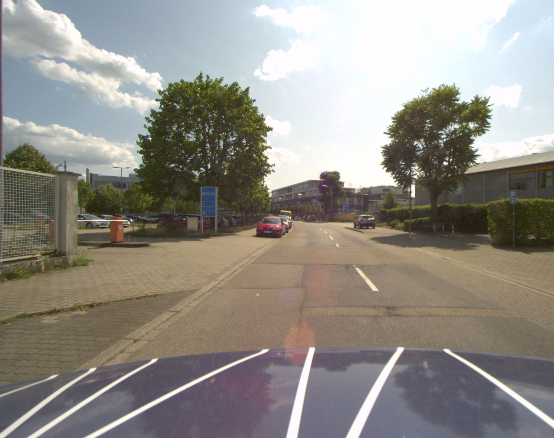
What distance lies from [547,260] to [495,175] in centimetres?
2682

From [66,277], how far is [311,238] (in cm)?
1378

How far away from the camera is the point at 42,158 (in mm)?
28493

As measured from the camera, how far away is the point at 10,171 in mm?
26481

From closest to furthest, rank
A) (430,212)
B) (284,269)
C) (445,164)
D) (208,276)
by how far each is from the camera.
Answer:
1. (208,276)
2. (284,269)
3. (445,164)
4. (430,212)

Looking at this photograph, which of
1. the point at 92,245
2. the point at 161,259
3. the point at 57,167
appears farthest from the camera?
the point at 57,167

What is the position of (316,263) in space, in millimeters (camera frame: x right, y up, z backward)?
(1558, -1669, -9677)

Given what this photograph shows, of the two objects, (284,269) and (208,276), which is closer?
(208,276)

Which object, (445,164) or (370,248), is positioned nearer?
(370,248)

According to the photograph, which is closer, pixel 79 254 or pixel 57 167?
pixel 79 254

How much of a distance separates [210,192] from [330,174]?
5342 cm

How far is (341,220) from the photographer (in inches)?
2424

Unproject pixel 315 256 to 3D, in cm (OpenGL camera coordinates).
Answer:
(176, -164, -1130)

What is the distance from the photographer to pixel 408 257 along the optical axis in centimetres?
1076

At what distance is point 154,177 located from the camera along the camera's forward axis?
19.2m

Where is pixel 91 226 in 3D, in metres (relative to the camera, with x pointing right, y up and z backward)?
(-6.84, -0.27, -10.97)

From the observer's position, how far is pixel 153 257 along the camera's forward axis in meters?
10.0

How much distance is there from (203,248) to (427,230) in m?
17.3

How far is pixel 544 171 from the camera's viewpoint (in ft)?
78.1

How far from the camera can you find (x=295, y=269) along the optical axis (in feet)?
26.9

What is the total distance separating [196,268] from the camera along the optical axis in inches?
331

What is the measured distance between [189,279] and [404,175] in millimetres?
18437

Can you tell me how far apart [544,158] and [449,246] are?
2434 centimetres
